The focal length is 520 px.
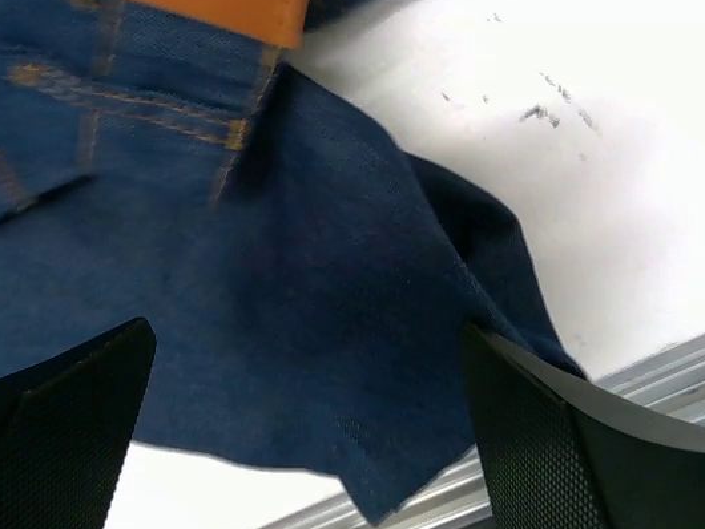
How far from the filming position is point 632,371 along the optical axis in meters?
0.242

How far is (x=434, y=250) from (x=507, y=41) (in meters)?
0.083

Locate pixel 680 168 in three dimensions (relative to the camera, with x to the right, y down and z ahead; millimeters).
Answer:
(126, -37, 205)

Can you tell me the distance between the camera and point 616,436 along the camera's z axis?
73 millimetres

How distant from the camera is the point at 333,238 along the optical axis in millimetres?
181

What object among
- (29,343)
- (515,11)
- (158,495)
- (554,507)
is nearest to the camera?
(554,507)

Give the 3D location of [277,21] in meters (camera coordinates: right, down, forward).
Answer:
(-0.021, -0.068, 0.146)

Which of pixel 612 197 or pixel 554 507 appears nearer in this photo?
pixel 554 507

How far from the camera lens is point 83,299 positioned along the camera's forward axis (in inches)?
8.47

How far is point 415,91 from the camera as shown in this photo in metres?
0.192

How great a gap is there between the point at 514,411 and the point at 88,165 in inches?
6.50

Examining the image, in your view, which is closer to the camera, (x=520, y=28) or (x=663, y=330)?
(x=520, y=28)

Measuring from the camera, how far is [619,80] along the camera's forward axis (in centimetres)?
19.2

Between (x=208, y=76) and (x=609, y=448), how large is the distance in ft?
0.484

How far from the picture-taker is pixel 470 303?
6.46 inches

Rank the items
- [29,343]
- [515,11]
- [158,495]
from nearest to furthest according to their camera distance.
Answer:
[515,11] → [29,343] → [158,495]

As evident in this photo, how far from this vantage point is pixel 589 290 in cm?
22.5

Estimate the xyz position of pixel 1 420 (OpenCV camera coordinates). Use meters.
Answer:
(-0.055, 0.025, 0.078)

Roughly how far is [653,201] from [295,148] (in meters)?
0.143

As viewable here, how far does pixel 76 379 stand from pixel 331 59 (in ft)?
0.453

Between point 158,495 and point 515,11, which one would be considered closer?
point 515,11

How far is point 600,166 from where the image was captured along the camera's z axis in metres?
0.204

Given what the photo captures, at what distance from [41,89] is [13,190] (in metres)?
0.044
